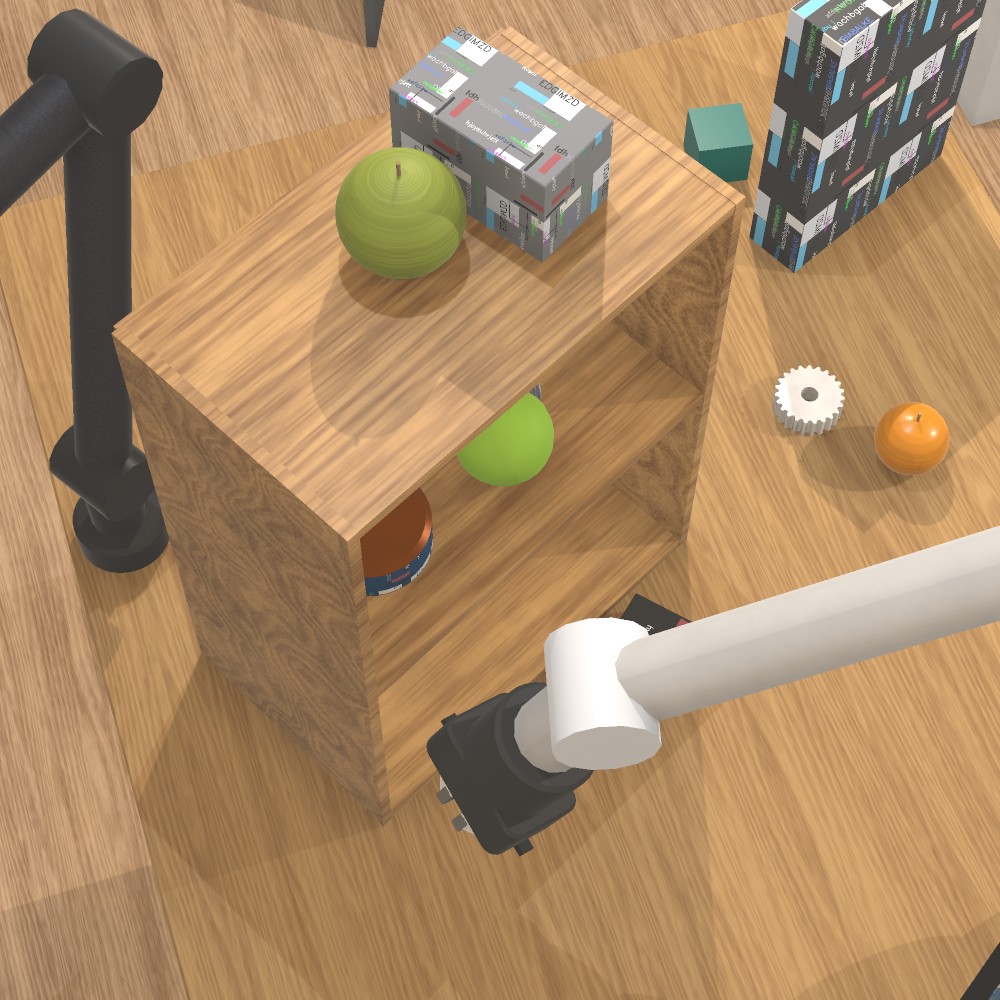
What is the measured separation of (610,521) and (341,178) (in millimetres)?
466

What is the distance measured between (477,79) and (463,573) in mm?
337

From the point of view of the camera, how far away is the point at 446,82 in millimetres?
1200

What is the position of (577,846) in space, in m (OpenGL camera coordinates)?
(0.057, -0.256, -1.493)

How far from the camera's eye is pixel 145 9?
2949 millimetres

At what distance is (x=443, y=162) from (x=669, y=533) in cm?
49.2

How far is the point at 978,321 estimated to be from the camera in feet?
5.687

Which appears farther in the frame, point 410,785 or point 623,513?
point 623,513

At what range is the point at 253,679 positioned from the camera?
150.0cm

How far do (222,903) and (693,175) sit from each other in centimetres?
62.8

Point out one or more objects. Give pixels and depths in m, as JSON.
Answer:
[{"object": "gear", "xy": [803, 409], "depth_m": 1.665}, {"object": "cube", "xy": [720, 140], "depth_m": 1.771}]

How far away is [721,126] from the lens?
1779 millimetres

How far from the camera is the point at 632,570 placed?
160.0 centimetres

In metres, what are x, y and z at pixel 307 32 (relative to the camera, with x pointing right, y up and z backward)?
(-0.279, 0.677, -2.927)

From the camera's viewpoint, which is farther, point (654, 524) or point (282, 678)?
point (654, 524)

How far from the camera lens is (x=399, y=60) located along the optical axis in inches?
114.20

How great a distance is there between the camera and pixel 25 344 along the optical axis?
171.8 centimetres

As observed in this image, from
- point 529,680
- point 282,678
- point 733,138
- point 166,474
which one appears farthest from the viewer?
point 733,138
